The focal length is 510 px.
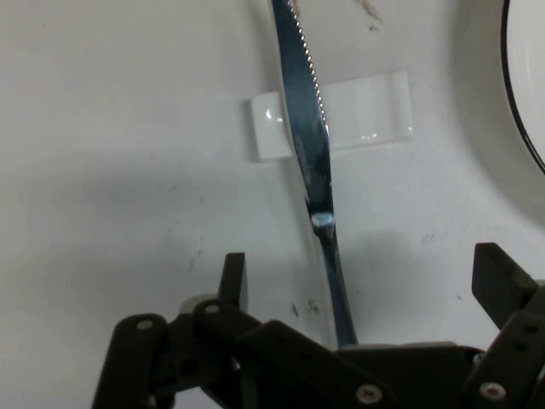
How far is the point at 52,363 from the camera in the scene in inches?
10.82

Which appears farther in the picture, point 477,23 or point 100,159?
point 100,159

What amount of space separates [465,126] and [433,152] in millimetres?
19

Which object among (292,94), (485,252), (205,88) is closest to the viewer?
(485,252)

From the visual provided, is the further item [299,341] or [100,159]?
[100,159]

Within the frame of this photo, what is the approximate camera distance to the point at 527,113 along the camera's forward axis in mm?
222

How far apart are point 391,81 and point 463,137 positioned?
0.151 feet

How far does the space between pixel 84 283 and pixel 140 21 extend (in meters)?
0.137

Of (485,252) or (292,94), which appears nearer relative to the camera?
(485,252)

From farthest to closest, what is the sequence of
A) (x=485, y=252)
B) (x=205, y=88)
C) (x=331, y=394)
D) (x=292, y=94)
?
(x=205, y=88)
(x=292, y=94)
(x=485, y=252)
(x=331, y=394)

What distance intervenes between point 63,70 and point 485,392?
249 millimetres

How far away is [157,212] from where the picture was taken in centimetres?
26.5

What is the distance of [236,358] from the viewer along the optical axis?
11.9cm

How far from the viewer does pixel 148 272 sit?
0.875 ft

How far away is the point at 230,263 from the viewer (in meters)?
0.170

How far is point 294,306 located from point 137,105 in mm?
129

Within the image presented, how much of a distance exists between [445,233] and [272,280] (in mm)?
88

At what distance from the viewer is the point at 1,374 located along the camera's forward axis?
0.914 ft

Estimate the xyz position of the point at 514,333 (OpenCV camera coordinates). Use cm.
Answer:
(5.1, 2.8, 11.0)

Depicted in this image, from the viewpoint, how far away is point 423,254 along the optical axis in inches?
9.93

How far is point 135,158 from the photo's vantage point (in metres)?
0.265

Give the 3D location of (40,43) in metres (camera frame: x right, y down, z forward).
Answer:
(-0.119, -0.083, 0.267)

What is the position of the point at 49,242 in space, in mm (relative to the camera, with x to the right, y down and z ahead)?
(-117, 20, 272)
